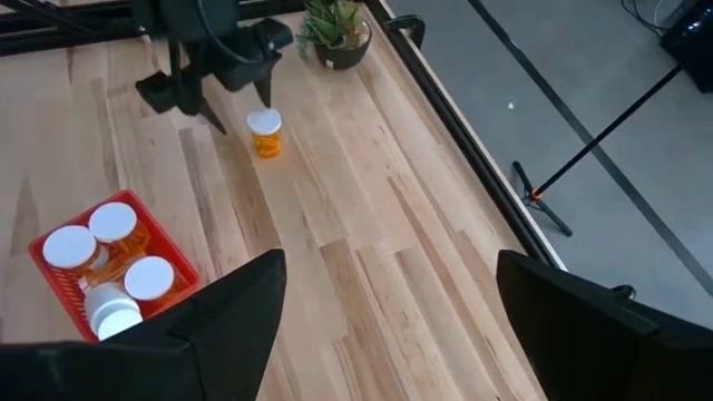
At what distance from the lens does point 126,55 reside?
0.59 metres

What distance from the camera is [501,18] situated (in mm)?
2222

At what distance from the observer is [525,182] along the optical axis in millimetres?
1598

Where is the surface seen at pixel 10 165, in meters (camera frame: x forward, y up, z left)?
(0.477, 0.048, 0.467)

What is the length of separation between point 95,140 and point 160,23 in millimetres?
240

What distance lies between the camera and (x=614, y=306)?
0.07 m

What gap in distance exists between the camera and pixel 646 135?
74.68 inches

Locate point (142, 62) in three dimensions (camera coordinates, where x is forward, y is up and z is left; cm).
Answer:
(58.9, 22.7, 36.1)

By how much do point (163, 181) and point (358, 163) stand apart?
0.904ft

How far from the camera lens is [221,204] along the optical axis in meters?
0.49

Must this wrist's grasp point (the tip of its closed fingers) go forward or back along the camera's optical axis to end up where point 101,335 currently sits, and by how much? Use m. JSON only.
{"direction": "forward", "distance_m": 0.214}

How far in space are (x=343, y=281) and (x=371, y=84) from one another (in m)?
0.35

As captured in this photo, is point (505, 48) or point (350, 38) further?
point (505, 48)

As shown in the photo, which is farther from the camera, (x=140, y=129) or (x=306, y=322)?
(x=140, y=129)

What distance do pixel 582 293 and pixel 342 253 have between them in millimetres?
417

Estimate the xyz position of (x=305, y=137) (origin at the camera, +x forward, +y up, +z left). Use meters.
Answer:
(0.563, 0.099, 0.088)

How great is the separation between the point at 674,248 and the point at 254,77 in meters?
1.93

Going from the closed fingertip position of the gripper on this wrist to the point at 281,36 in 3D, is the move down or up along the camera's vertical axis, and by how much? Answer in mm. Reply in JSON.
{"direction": "up", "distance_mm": 210}

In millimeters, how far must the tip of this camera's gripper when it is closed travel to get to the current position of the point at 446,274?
400

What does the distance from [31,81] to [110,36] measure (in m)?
0.14

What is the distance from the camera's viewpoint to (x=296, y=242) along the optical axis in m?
0.48

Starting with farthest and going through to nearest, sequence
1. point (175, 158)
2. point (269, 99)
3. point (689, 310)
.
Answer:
point (689, 310), point (175, 158), point (269, 99)

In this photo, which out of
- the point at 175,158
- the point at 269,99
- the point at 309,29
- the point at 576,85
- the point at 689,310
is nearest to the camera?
the point at 269,99

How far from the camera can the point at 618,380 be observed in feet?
0.21

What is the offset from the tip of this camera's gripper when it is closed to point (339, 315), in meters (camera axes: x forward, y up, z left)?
(0.336, -0.121, 0.039)

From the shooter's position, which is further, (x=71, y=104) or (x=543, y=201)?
(x=543, y=201)

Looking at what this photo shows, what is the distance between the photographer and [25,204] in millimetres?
455
